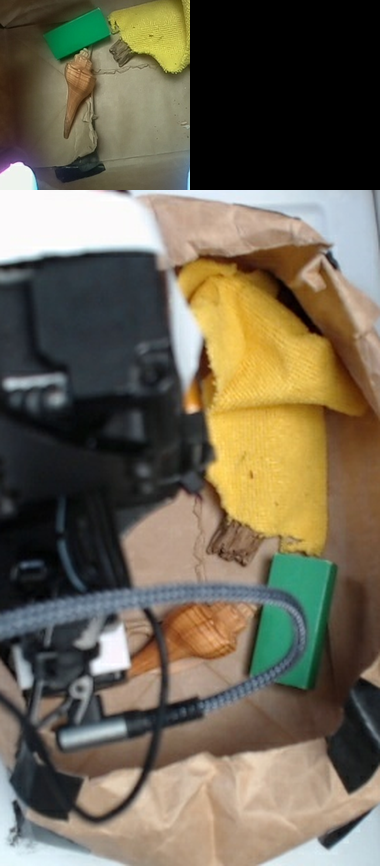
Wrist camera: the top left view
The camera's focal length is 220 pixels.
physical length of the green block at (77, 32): 62 mm.
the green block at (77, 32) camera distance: 209 mm.
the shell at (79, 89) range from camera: 195 mm.
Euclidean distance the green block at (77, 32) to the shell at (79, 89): 57 mm.
